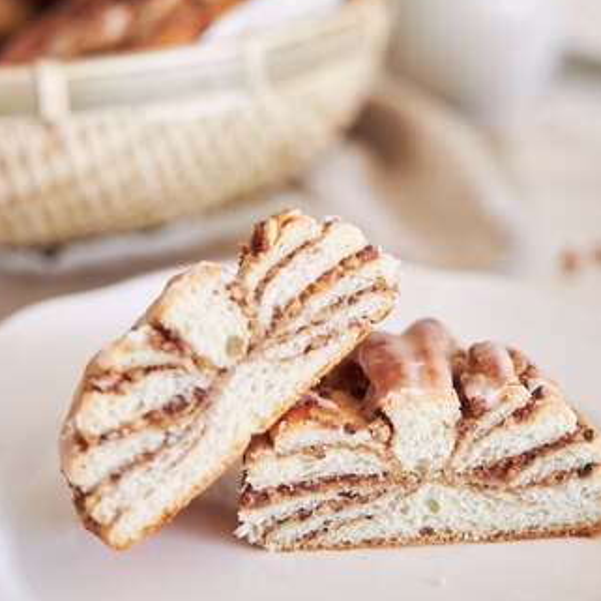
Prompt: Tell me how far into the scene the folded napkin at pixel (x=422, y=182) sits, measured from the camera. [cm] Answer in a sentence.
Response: Its depth is about 89.4cm.

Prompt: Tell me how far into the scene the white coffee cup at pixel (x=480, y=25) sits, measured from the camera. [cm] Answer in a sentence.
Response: Its depth is about 97.4cm.

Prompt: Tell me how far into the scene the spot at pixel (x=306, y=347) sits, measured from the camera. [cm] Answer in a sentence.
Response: Its depth is about 65.5cm.

